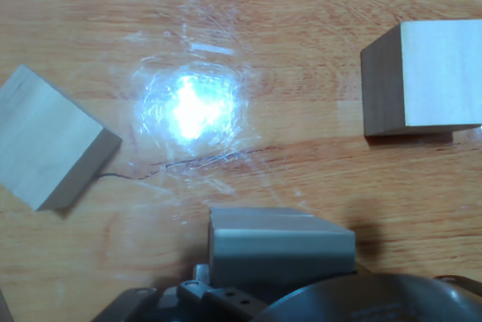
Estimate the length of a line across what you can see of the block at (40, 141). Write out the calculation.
Physical span: about 6.1 cm
Edge pixels: (5, 186), (73, 101)
Span in pixels = sqrt((73 - 5)^2 + (186 - 101)^2) = 109 px
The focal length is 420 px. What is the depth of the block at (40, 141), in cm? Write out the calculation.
Distance from the camera = focal length * physical span / span in pixels = 420 * 6.1 / 109 = 23.5 cm
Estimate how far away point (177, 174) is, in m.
0.30
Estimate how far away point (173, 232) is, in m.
0.30
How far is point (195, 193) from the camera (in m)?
0.30
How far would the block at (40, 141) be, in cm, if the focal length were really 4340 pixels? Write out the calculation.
Distance from the camera = focal length * physical span / span in pixels = 4340 * 6.1 / 109 = 242.9 cm
